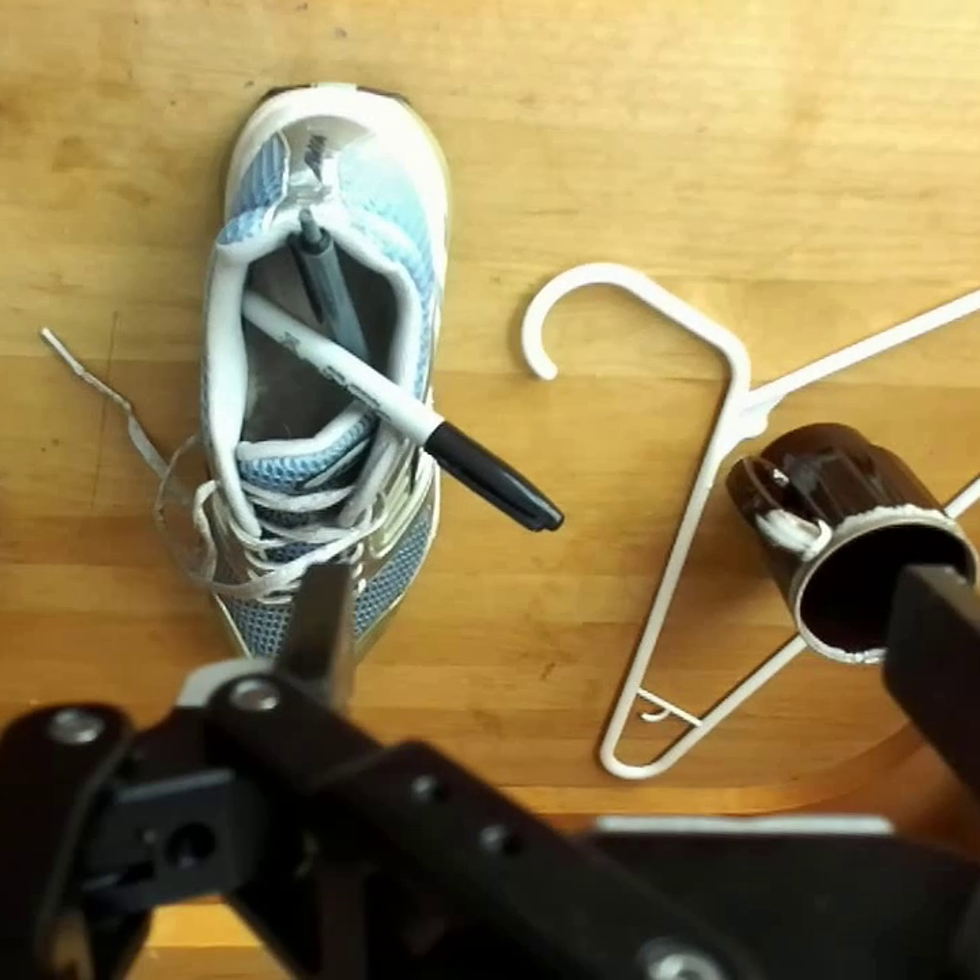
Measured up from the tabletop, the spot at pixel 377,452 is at 10.0 cm.
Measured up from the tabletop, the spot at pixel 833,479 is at 5.3 cm.
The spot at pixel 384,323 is 7.6 cm above the tabletop.
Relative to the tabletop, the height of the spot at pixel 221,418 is 9.8 cm.
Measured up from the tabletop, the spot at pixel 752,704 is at 0.0 cm.
